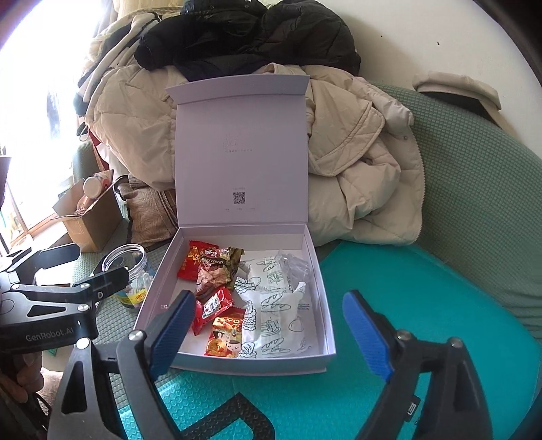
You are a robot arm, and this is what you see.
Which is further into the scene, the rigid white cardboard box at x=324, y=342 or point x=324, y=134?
point x=324, y=134
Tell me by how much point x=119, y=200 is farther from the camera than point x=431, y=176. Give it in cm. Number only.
18.3
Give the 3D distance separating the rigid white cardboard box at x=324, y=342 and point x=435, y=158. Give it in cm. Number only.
40.7
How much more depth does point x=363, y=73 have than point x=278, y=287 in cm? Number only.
18.8
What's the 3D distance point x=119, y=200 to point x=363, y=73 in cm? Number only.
83.8
